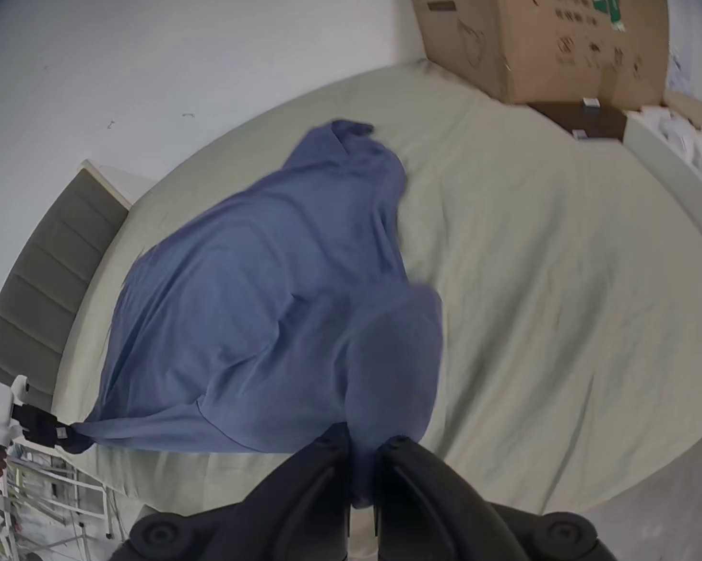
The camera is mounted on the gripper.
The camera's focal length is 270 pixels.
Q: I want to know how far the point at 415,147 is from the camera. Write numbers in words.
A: Sixteen inches
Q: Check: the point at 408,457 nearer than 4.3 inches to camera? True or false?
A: True
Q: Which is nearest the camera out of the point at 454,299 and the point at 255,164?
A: The point at 454,299
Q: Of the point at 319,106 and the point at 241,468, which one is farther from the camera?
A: The point at 319,106
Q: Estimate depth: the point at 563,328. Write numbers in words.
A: Eight inches
